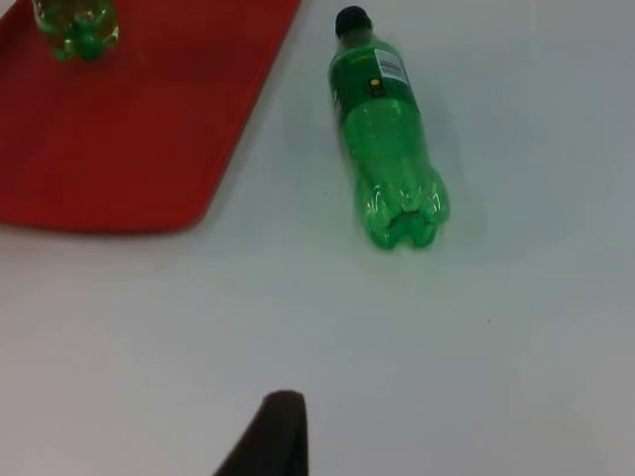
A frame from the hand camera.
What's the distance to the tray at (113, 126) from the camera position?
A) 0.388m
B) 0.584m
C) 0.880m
B
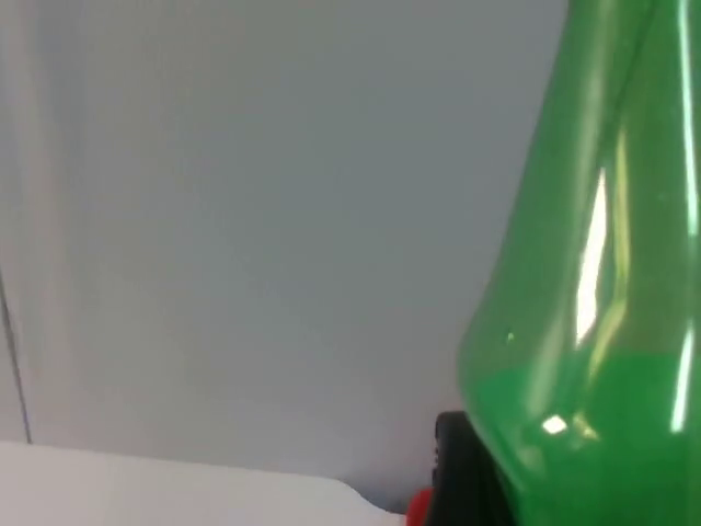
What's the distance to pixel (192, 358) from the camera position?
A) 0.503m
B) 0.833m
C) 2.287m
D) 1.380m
A
